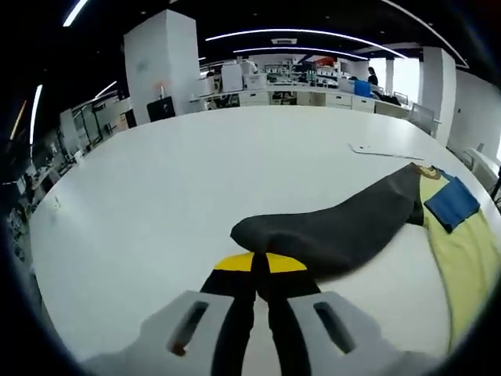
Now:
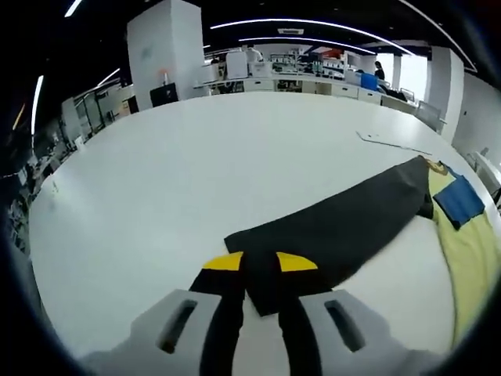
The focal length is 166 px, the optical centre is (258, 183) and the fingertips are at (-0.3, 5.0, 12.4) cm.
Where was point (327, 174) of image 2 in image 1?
[320, 189]
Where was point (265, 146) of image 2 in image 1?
[261, 164]
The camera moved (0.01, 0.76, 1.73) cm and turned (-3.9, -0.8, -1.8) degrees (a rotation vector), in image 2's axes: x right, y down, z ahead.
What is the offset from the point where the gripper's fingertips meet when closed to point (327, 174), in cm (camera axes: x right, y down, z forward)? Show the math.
Same point in image 1: (320, 189)
Lens distortion: small
With the camera's turn undone = (320, 189) rotated by (3.9, 0.8, 1.8) degrees = (323, 180)
Disparity in y = 180 - 174 = 6 px, too small to triangulate
Depth by eye ≈ 23.7 cm
Right of the camera ≈ 10.6 cm
Down from the camera ≈ -1.5 cm
From the fingertips = (right, down, depth) - fingertips = (10.6, -1.5, 23.7) - (-0.3, 5.0, 12.4) = (10.9, -6.5, 11.3) cm
Between the fingers? no
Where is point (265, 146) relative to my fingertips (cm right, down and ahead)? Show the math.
Same point in image 1: (261, 164)
Lens distortion: small
With the camera's turn undone = (261, 164) rotated by (3.9, 0.8, 1.8) degrees = (264, 153)
Disparity in y = 153 - 146 = 7 px, too small to triangulate
Depth by eye ≈ 31.1 cm
Right of the camera ≈ 1.5 cm
Down from the camera ≈ -7.1 cm
From the fingertips = (right, down, depth) - fingertips = (1.5, -7.1, 31.1) - (-0.3, 5.0, 12.4) = (1.8, -12.1, 18.7) cm
Between the fingers? no
